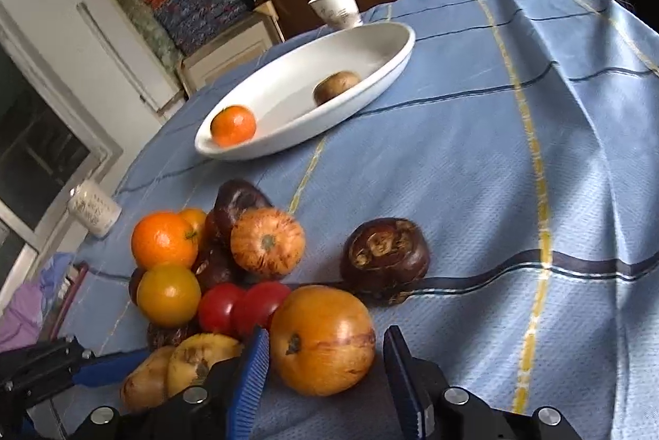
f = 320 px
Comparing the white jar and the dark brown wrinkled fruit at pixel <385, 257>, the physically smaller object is the dark brown wrinkled fruit.
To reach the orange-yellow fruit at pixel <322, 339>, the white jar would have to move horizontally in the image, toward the right.
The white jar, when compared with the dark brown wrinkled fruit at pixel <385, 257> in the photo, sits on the left.
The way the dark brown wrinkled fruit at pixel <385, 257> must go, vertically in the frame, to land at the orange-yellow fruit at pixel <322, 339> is down.
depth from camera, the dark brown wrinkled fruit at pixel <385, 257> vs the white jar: closer
